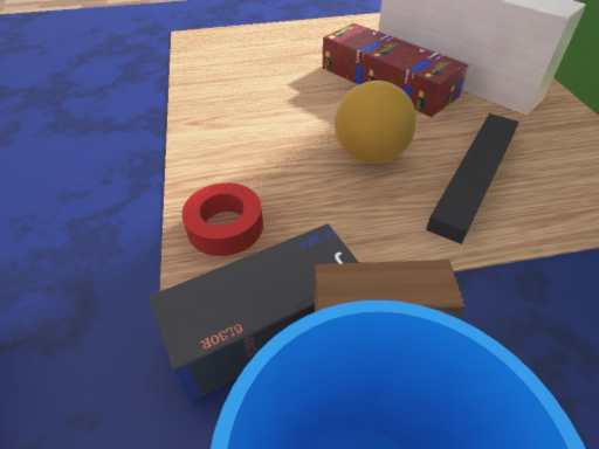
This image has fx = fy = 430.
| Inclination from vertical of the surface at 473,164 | 90° |
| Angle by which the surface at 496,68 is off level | 90° |
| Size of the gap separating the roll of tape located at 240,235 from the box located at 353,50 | 201 millimeters |
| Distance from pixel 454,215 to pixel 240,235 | 153 millimeters |
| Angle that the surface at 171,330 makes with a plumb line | 90° |
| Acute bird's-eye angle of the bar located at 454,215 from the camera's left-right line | 58° |
